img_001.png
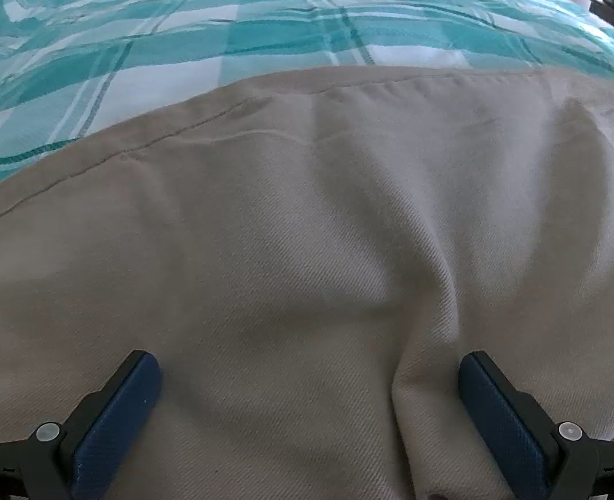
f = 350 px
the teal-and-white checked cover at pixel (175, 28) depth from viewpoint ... 25.4 cm
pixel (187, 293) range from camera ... 9.9 cm
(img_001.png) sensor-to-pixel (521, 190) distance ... 12.9 cm
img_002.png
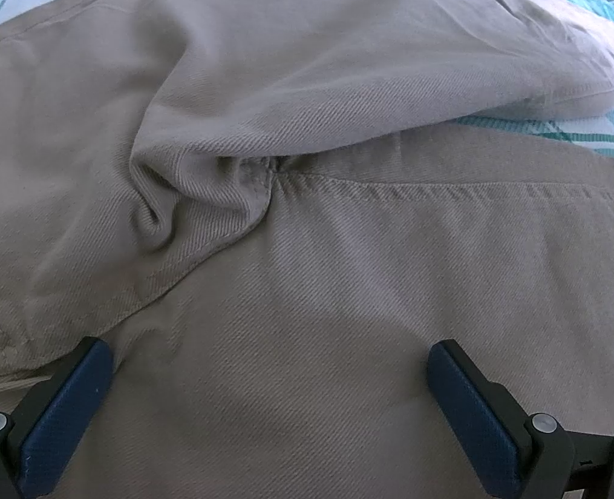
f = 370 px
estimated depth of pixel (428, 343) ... 9.8 cm
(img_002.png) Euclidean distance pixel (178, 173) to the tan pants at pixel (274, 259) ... 3.6 cm
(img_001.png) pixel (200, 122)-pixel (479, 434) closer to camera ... pixel (479, 434)
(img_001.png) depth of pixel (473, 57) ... 22.0 cm
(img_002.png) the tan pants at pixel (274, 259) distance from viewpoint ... 10.3 cm
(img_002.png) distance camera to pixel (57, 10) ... 15.8 cm
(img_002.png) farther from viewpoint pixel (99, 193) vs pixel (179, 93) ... pixel (179, 93)
